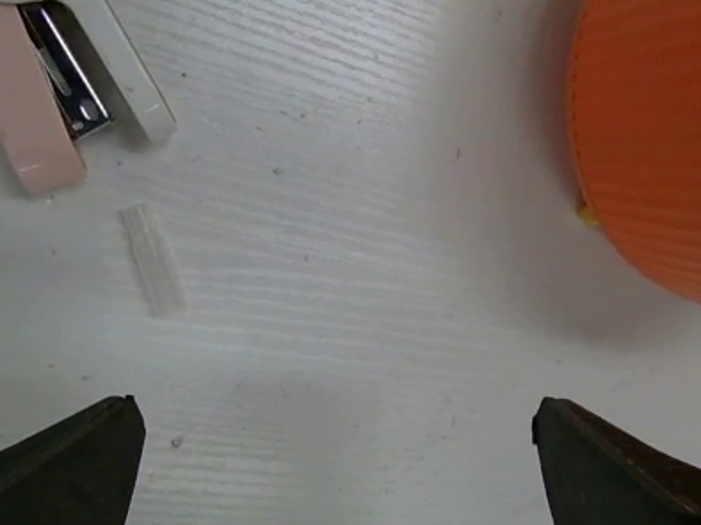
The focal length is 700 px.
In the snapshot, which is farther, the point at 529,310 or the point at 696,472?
the point at 529,310

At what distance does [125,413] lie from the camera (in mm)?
137

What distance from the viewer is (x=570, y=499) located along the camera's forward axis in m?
0.121

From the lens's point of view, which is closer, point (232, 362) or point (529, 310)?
point (232, 362)

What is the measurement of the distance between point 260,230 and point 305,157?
0.026 m

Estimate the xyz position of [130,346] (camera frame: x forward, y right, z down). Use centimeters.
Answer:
(20.9, -6.6, 2.5)

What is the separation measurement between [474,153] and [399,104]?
0.099 feet

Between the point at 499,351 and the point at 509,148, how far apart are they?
70 mm

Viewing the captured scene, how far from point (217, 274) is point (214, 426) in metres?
0.049

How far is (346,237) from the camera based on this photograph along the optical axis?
22.3 centimetres

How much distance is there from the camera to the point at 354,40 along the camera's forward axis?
21.4 centimetres

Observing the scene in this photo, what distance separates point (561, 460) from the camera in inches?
4.97

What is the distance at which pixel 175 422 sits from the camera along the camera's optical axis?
0.216m

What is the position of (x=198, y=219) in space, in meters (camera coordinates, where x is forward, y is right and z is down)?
(0.209, -0.045, -0.012)

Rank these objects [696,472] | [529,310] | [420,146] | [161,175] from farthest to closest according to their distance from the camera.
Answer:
[529,310]
[420,146]
[161,175]
[696,472]

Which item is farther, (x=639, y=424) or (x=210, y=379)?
(x=639, y=424)

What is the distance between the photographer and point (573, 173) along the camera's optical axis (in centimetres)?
24.2

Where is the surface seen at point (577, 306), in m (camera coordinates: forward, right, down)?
(0.251, 0.082, 0.016)

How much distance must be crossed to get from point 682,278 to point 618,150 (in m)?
0.042

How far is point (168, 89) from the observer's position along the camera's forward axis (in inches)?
7.93

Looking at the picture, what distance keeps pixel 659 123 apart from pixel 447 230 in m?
0.077

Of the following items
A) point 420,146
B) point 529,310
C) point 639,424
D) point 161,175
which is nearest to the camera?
point 161,175

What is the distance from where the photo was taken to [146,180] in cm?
20.3
